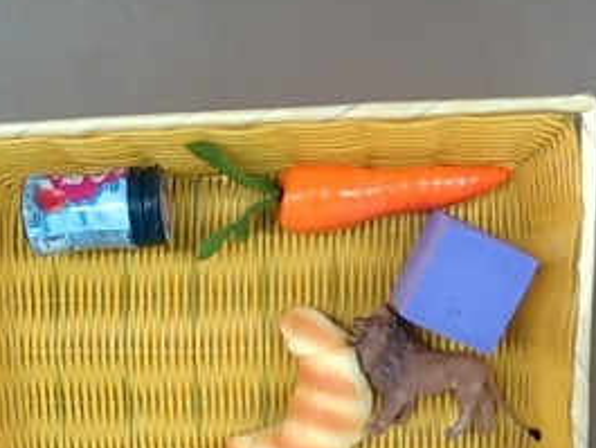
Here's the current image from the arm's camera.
Q1. If objects are stored in an array ordered by image column, with index 0 at the left, which gets the last index: the orange carrot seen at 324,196 or the purple block seen at 459,287?
A1. The purple block

Q2. If a camera's view just spans the yellow basket seen at 95,377, would the purple block seen at 459,287 at that same distance fit inside it too?
A2. Yes

Q3. On a crowded shelf, which would be easier to squeeze into a gap, the purple block seen at 459,287 or the yellow basket seen at 95,377?
A3. The purple block

Q4. Reading the photo row by row from the bottom, which of the orange carrot or the purple block seen at 459,287 would you reach first?
A4. The purple block

Q5. In a horizontally flipped copy of this photo, which side of the orange carrot would the purple block seen at 459,287 be on: left or right?
A5. Left

